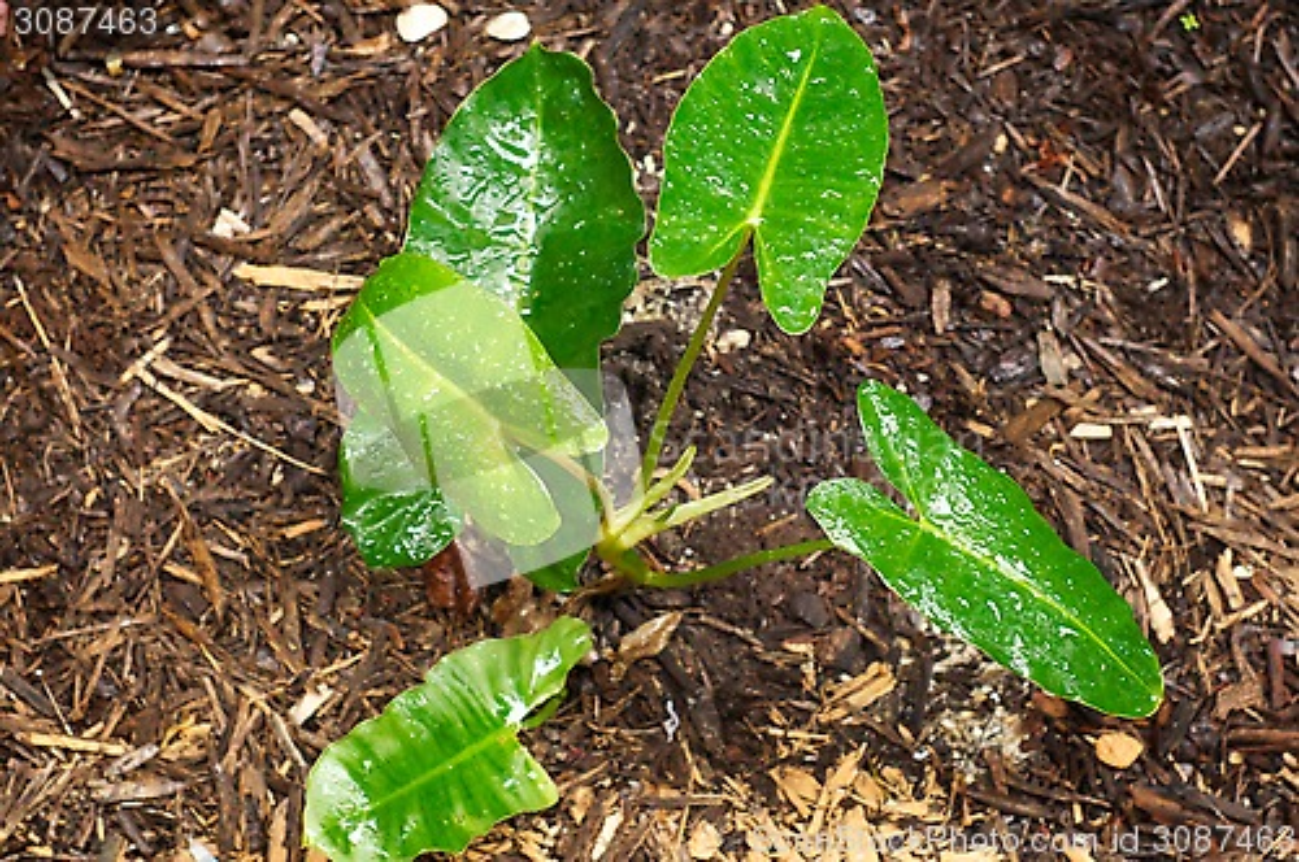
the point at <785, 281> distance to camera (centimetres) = 89.9
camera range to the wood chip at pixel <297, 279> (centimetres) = 109.7
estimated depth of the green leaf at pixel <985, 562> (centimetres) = 90.8
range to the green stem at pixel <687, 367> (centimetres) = 96.7
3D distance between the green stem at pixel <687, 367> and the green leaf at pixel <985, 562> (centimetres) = 16.0
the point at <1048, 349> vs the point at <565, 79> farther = point at <1048, 349>
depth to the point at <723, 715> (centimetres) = 104.0
